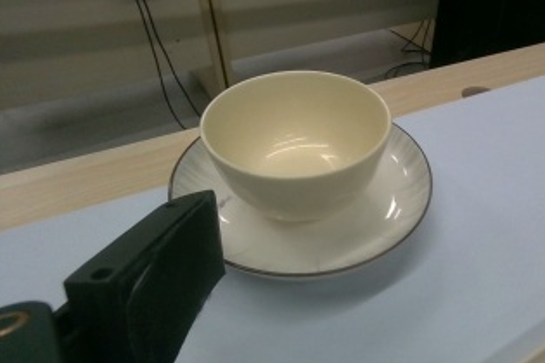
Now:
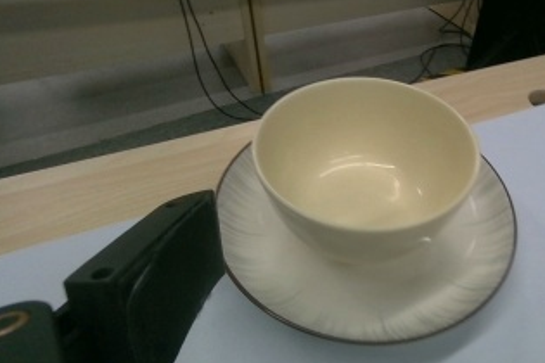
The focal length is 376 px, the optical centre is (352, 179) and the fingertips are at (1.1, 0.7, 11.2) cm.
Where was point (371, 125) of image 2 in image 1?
[306, 109]
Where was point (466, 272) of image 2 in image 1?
[392, 226]
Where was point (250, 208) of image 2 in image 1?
[203, 186]
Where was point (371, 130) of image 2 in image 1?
[307, 113]
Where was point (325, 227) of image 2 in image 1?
[261, 179]
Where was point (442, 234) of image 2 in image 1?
[368, 191]
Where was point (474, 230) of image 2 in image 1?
[402, 194]
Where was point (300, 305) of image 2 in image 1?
[250, 257]
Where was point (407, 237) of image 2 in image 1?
[334, 187]
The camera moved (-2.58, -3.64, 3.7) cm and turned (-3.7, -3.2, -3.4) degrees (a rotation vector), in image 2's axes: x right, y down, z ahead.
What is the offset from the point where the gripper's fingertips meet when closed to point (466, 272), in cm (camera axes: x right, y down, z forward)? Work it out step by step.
Match in image 1: (392, 226)
Lens distortion: small
With the camera's turn undone = (392, 226) rotated by (3.7, 3.2, 3.4) degrees = (411, 205)
Disparity in y = 205 − 272 = -67 px
Pixels from centre = 205 − 179 = 26 px
Depth = (focal length × move down − pixels from centre × move ahead) ÷ disparity = (376 × (-3.64) − 26 × 3.7) ÷ (-67) = (-1368.64 − 96.2) ÷ (-67) = -1464.84 ÷ (-67) = 21.9 cm
Right of the camera = (x − centre x) × depth ÷ focal length = (466 − 352) × 21.9 ÷ 376 = 6.6 cm
Down from the camera = (y − centre y) × depth ÷ focal length = (272 − 179) × 21.9 ÷ 376 = 5.4 cm
Offset = (right, down, depth) − fingertips = (6.6, 5.4, 21.9) − (1.1, 0.7, 11.2) = (5.5, 4.7, 10.7) cm
Would closing now pinch that exact spot? no
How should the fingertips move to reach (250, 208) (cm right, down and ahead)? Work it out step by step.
Match in image 1: (203, 186)
Lens distortion: small
With the camera's turn undone = (203, 186) rotated by (3.7, 3.2, 3.4) degrees = (227, 154)
Disparity in y = 154 − 208 = -54 px
Pixels from centre = 154 − 179 = -25 px
Depth = (focal length × move down − pixels from centre × move ahead) ÷ disparity = (376 × (-3.64) − (-25) × 3.7) ÷ (-54) = (-1368.64 − (-92.5)) ÷ (-54) = -1276.14 ÷ (-54) = 23.6 cm
Right of the camera = (x − centre x) × depth ÷ focal length = (250 − 352) × 23.6 ÷ 376 = -6.4 cm
Down from the camera = (y − centre y) × depth ÷ focal length = (208 − 179) × 23.6 ÷ 376 = 1.8 cm
Offset = (right, down, depth) − fingertips = (-6.4, 1.8, 23.6) − (1.1, 0.7, 11.2) = (-7.5, 1.1, 12.4) cm
Would closing now pinch that exact spot? no
